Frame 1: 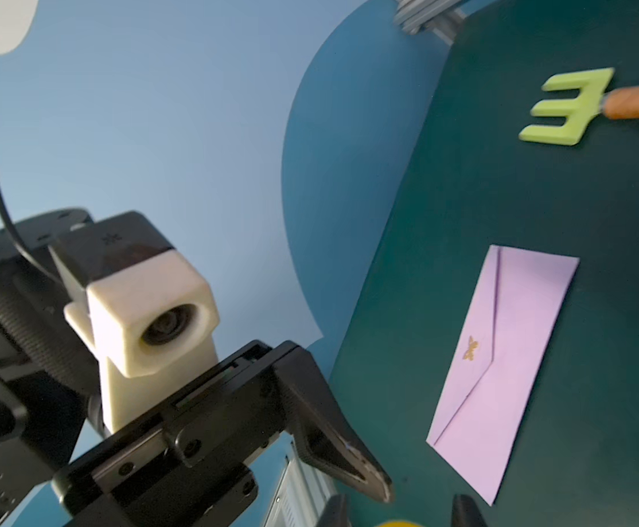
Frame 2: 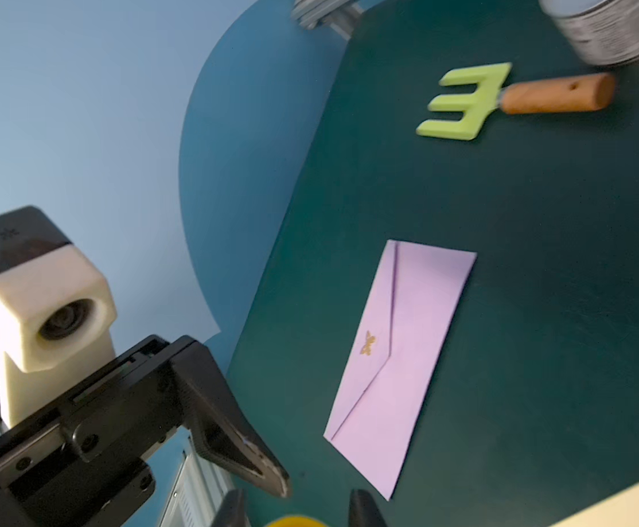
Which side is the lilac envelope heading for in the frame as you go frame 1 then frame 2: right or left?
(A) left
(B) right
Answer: (A)
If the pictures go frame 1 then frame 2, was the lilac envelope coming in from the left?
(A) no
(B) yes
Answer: (A)
